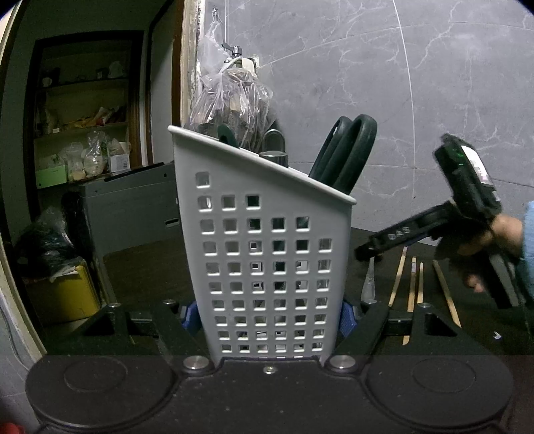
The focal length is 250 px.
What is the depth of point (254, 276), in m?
0.09
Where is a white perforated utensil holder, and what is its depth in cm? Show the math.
Pixel: (267, 254)
Edges: (185, 244), (349, 244)
Size in the image = 349 - 185 = 164 px
Physical size ≈ 6.0 cm
Distance from the camera = focal length * physical size / size in the image = 250 * 6.0 / 164 = 9.1 cm
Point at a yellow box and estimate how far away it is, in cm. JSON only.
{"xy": [63, 293], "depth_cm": 108.2}
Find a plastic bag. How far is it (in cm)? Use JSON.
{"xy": [230, 96], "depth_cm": 49.9}
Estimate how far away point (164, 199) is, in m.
1.06
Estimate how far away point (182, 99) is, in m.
0.72
